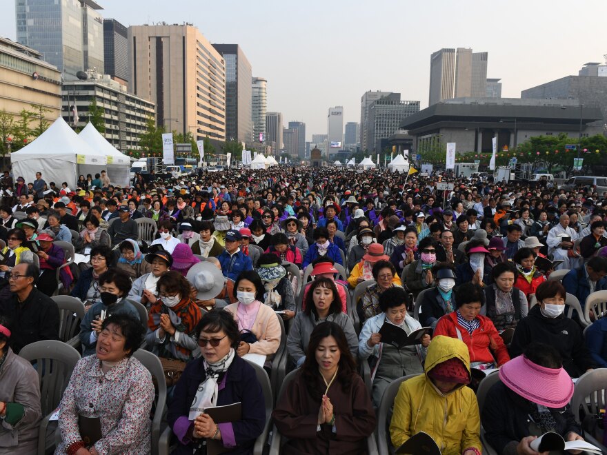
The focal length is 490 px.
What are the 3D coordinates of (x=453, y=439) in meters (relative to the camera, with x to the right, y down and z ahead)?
(1.04, 1.47, 3.38)

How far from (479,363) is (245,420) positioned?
236 centimetres

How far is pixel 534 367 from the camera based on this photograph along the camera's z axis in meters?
3.25

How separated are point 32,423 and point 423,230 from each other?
8513mm

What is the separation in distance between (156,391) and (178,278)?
1.02m

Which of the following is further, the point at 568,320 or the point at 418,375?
the point at 568,320

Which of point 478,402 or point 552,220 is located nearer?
point 478,402

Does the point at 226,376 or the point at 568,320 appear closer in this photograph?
the point at 226,376

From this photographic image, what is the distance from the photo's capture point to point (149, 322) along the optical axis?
476cm

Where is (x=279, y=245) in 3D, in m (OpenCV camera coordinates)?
(-0.40, 0.29, 8.04)

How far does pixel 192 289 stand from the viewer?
5.00 metres

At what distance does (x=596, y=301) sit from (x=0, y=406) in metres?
6.35

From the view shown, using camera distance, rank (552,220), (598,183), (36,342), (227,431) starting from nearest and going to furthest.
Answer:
1. (227,431)
2. (36,342)
3. (552,220)
4. (598,183)

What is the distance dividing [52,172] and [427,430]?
2271 cm

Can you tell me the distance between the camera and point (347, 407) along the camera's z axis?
11.3 ft

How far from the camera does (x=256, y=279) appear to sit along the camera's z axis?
5.02 meters

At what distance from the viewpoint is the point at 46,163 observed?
72.4ft

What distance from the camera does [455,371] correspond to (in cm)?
321

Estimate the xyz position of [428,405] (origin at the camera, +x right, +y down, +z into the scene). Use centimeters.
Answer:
(87, 123, 338)

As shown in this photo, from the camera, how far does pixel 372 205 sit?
13891 mm

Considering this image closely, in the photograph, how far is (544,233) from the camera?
11.4m

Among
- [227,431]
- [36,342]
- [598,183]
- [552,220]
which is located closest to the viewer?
[227,431]

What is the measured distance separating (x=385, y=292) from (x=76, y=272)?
5.33m
